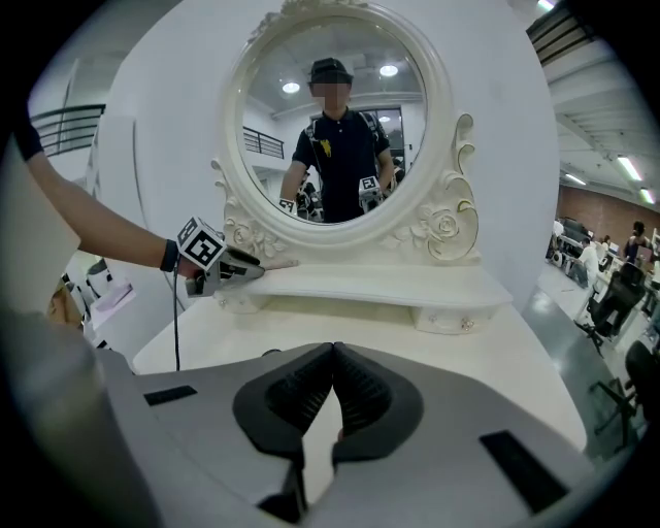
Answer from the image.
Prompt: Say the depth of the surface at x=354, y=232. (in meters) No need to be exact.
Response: That's 0.32 meters.

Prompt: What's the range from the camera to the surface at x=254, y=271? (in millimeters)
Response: Approximately 349 millimeters.

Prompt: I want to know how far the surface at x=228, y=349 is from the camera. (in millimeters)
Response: About 279 millimeters from the camera.

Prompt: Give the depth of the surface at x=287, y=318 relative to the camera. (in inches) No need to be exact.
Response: It's 14 inches away.

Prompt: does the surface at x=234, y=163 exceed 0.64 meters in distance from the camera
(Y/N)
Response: N

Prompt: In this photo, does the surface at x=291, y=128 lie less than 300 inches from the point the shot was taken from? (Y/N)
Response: Y

